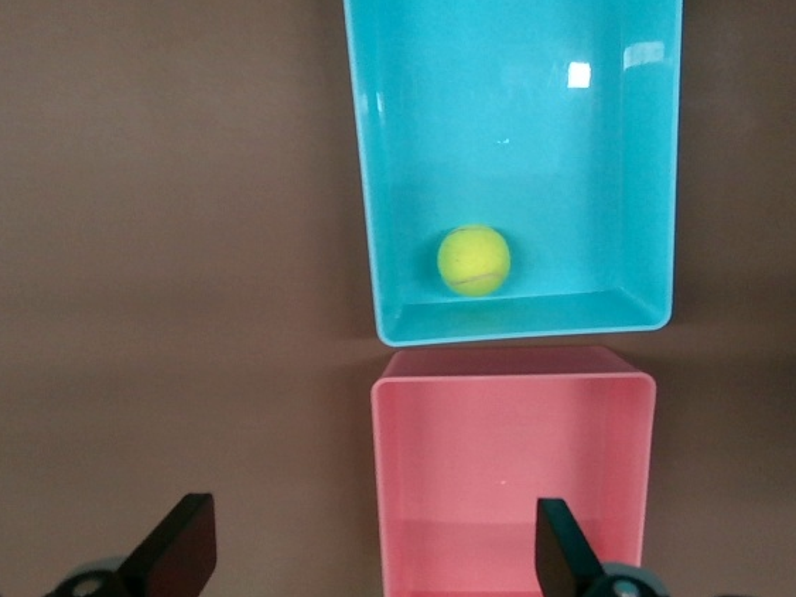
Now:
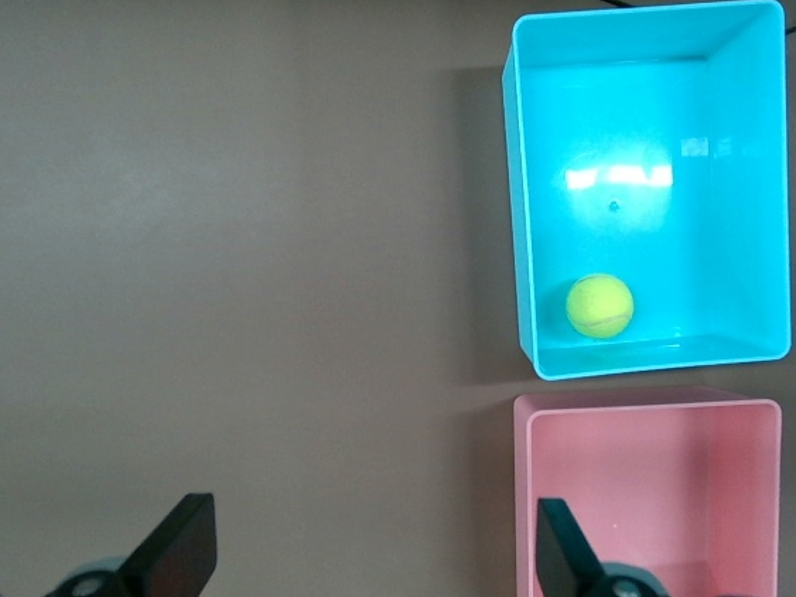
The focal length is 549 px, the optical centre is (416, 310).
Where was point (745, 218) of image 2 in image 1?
[642, 161]
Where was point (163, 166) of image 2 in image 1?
[2, 102]
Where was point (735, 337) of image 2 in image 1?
[629, 296]
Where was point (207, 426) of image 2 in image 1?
[84, 373]
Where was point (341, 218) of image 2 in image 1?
[196, 159]
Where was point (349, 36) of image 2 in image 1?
out of view
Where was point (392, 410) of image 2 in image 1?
[265, 362]
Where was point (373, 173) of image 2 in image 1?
[227, 107]
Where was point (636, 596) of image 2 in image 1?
on the gripper
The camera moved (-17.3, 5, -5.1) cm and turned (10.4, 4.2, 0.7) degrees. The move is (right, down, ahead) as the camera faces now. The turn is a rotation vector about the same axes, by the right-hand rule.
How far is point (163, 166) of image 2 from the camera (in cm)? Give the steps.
In image 1: (2, 102)
Lens distortion: small
Without the rotation = (2, 102) rotated by (-10.4, -4.2, -0.7) degrees = (-43, 206)
Parallax in x = -43 - 163 = -206 px
Pixels from centre = -43 - 416 = -459 px
Depth = (focal length * move right - pixels from centre * move ahead) / parallax = (549 * (-17.3) - (-459) * (-5.1)) / (-206) = (-9497.7 - 2340.9) / (-206) = -11838.6 / (-206) = 57.5 cm
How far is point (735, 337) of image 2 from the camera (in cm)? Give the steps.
In image 1: (629, 296)
Lens distortion: small
Without the rotation = (629, 296) rotated by (-10.4, -4.2, -0.7) degrees = (586, 393)
Parallax in x = 586 - 735 = -149 px
Pixels from centre = 586 - 416 = 170 px
Depth = (focal length * move right - pixels from centre * move ahead) / parallax = (549 * (-17.3) - 170 * (-5.1)) / (-149) = (-9497.7 - (-867)) / (-149) = -8630.7 / (-149) = 57.9 cm
